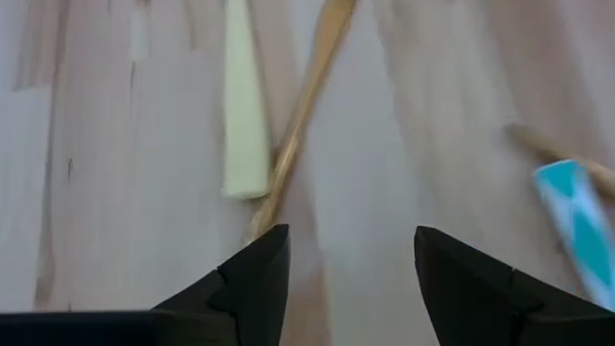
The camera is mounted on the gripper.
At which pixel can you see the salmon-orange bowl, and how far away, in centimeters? not visible
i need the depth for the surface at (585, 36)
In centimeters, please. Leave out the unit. 16.0
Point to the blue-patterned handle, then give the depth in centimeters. (585, 236), 12.8 centimetres
